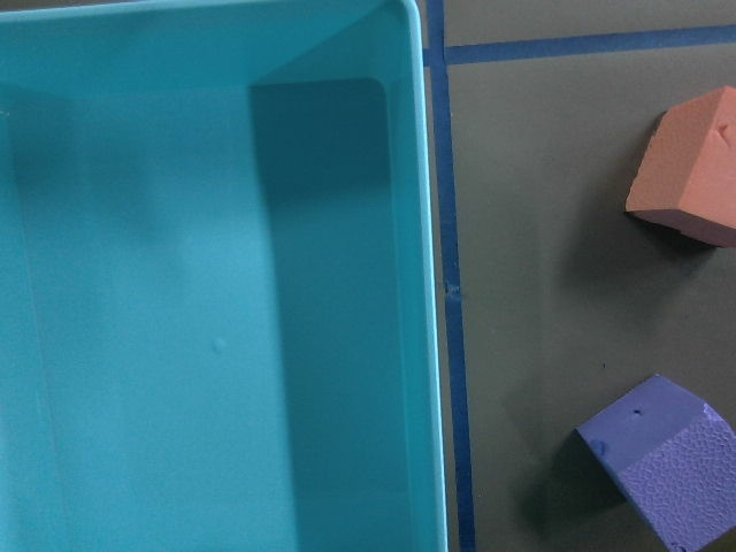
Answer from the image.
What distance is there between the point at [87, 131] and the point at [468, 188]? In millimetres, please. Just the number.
219
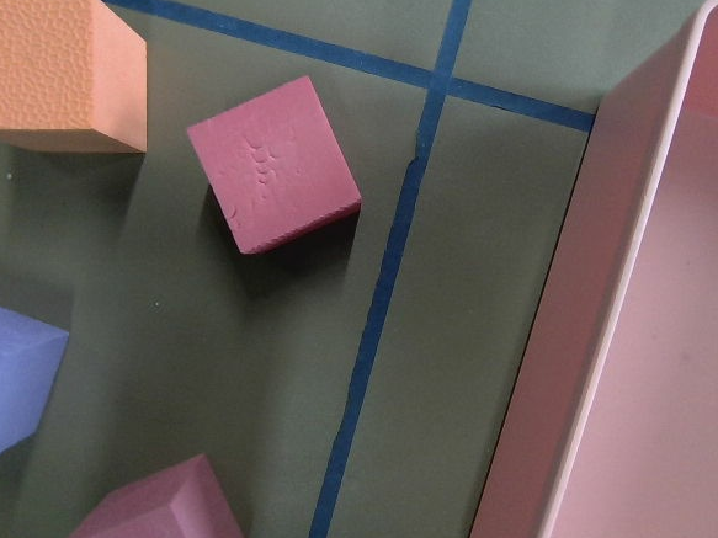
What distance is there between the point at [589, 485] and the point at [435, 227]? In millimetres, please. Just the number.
164
